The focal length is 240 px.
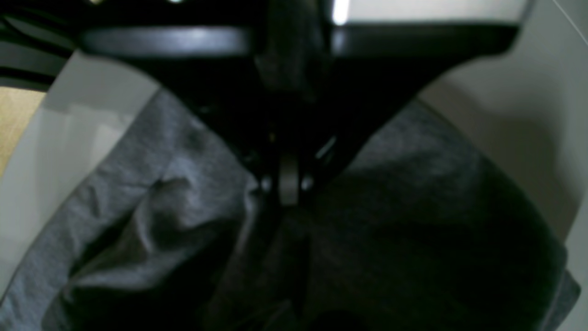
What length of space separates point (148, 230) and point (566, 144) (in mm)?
198

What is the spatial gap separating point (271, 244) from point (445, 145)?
95 millimetres

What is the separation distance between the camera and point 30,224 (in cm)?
12.9

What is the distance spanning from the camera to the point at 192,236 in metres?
0.117

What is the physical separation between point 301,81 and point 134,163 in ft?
0.307

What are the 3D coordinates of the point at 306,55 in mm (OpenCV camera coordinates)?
(6, -53, 115)

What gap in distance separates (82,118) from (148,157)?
37 millimetres

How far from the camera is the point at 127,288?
0.112 m

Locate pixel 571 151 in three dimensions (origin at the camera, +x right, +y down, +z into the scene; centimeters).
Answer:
(12.9, -0.6, 11.0)

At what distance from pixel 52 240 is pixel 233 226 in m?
0.093

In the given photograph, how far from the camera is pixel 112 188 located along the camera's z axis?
0.407 feet

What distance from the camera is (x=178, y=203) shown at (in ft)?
0.386

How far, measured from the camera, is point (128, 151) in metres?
0.122

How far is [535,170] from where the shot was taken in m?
0.112

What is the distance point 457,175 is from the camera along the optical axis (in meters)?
0.113

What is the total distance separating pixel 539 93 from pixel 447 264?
0.287ft

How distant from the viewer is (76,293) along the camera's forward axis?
11.1cm

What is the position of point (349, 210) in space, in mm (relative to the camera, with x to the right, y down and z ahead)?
(27, 23, 115)
